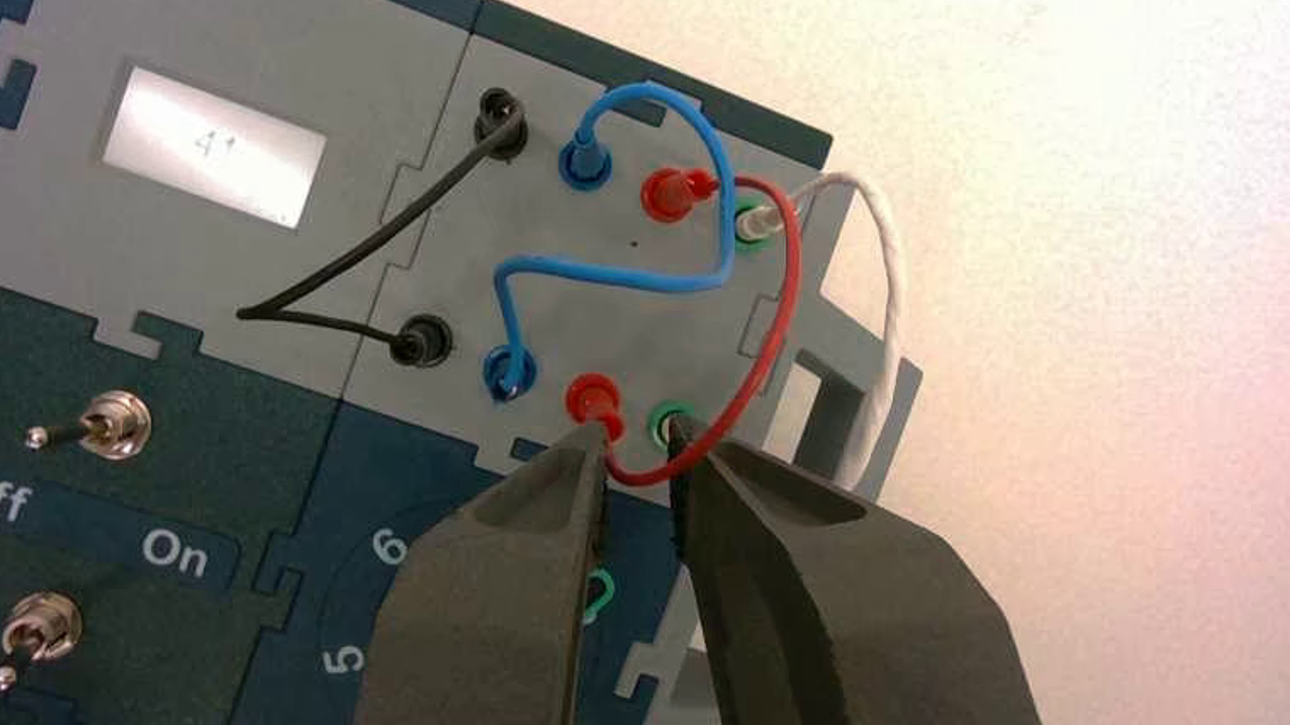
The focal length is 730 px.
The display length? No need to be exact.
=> About 5 cm.
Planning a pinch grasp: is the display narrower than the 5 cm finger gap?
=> Yes.
